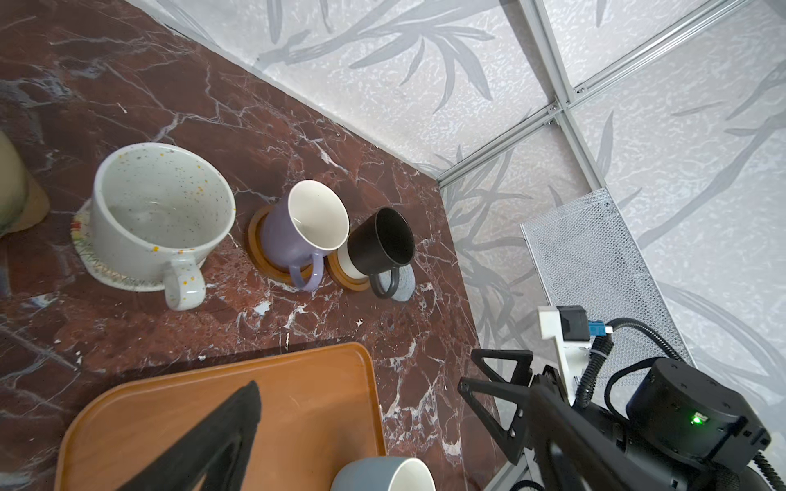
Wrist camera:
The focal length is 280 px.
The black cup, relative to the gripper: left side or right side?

left

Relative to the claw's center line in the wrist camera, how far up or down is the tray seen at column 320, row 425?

25.4 cm down

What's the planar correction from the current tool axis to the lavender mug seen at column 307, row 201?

11.1 cm to the left, 3.3 cm down

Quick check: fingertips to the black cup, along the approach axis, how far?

28.6 cm

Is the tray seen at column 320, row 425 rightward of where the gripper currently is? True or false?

false

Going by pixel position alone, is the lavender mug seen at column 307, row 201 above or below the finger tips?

above

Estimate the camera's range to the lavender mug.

37.7 cm

